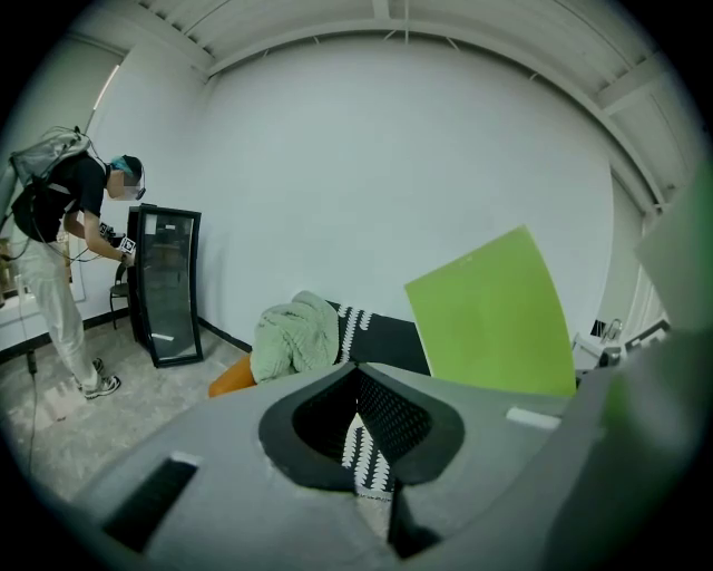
How far apart, point to point, are the point at column 218, row 267 and the point at column 277, row 221?
A: 109.2 cm
B: 40.8 cm
C: 178.7 cm
D: 66.8 cm
Answer: D: 66.8 cm
Find the depth of the point at column 378, row 200.
A: 81.7 cm
B: 57.9 cm
Answer: A: 81.7 cm
Which is nearer to us in this shot, the point at column 218, row 267 or the point at column 389, row 352?
A: the point at column 218, row 267
B: the point at column 389, row 352
Answer: B: the point at column 389, row 352
distance from camera to the point at column 348, row 360?
A: 162.5 cm
B: 85.8 cm
Answer: B: 85.8 cm
